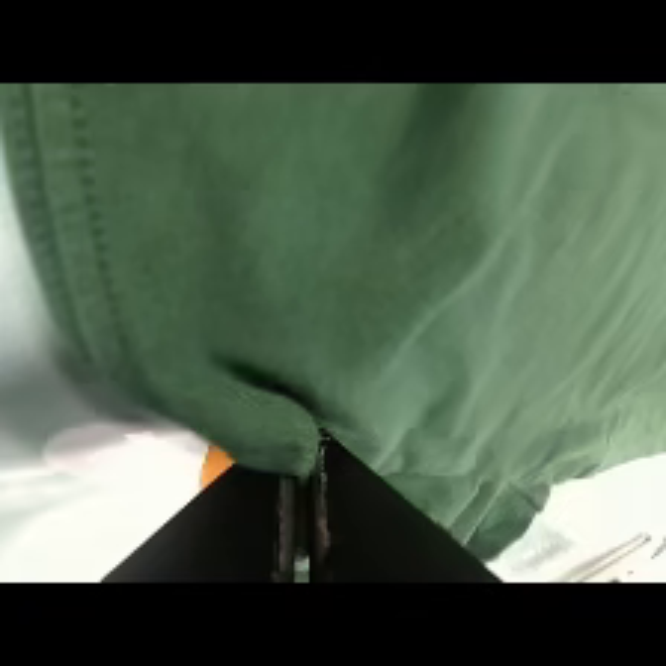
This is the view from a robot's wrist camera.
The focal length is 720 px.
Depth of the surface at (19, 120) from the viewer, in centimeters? 10.0
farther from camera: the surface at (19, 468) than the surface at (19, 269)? yes
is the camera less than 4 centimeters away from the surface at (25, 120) no
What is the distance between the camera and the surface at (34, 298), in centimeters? 11.6
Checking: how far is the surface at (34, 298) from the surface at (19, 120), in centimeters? 3.0
